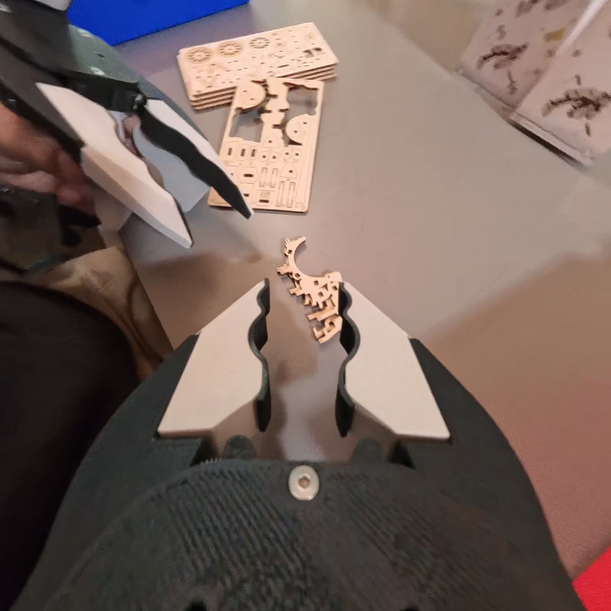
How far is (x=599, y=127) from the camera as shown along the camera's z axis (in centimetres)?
22.2

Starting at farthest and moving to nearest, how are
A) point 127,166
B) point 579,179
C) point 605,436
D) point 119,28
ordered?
point 119,28 > point 579,179 > point 605,436 > point 127,166

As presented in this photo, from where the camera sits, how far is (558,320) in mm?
187

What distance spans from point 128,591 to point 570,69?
0.40 m

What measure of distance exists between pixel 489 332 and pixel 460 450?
0.16m

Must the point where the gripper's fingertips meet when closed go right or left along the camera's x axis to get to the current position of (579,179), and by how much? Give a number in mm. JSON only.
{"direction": "right", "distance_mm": 252}

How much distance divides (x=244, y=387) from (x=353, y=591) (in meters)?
0.05

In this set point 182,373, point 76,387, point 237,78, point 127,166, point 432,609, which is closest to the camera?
point 432,609

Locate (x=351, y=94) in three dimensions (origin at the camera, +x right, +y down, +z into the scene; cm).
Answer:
(5.2, -23.5, 28.6)

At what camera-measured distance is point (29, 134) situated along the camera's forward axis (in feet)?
0.47

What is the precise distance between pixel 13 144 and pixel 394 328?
22.8cm

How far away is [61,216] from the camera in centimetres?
103.1

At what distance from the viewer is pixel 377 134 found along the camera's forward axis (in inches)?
10.36

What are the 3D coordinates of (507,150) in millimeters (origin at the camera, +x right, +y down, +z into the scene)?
(198, -151, 250)

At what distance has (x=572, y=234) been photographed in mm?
214

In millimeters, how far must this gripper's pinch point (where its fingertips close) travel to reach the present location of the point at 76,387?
189

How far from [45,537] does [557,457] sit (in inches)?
12.02

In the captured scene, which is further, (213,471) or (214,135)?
(214,135)

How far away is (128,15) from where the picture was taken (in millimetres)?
311

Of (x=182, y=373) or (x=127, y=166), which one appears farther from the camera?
(x=127, y=166)

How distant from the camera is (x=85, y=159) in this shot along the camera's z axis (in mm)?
129

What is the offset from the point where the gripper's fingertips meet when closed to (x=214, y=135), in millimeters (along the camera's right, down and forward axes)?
(-94, -163, 114)

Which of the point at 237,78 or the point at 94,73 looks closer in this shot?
the point at 94,73

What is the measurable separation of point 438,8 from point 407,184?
32.3 cm

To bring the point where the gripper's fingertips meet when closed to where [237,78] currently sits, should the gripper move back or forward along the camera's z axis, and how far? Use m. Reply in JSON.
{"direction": "forward", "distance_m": 0.128}

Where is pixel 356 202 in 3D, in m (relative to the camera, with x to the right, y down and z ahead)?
(0.046, -0.093, 0.231)

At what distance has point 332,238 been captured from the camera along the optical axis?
218 mm
